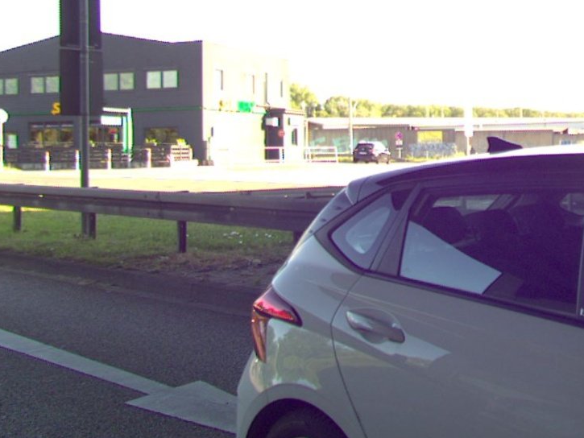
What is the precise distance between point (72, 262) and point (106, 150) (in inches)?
1597

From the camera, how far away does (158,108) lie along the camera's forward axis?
50947mm

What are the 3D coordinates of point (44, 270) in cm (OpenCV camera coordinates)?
(-267, 50, 987)

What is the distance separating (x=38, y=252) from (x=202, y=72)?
40.1m

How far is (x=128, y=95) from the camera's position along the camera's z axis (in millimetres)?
52069

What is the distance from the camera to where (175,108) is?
50.3 meters

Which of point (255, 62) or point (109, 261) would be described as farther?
point (255, 62)

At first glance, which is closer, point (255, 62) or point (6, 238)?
point (6, 238)

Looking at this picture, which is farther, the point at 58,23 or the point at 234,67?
the point at 234,67

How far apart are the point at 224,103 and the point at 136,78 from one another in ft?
17.9

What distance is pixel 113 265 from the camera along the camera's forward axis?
30.2 ft

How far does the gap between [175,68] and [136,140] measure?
502 cm

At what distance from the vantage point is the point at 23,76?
5554 cm

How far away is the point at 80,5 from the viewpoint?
11735mm

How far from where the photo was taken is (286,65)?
58.3 meters

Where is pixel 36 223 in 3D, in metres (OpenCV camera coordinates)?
(-4.10, -0.01, 14.58)

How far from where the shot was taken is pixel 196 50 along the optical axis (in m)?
49.4

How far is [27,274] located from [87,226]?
2.25 metres

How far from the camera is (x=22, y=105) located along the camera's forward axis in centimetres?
5604

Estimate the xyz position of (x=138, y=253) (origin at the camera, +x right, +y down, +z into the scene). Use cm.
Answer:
(-166, 34, 970)

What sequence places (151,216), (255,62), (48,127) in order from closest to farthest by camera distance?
(151,216)
(255,62)
(48,127)

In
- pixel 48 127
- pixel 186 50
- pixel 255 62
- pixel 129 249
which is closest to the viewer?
pixel 129 249

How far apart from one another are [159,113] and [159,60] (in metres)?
3.12
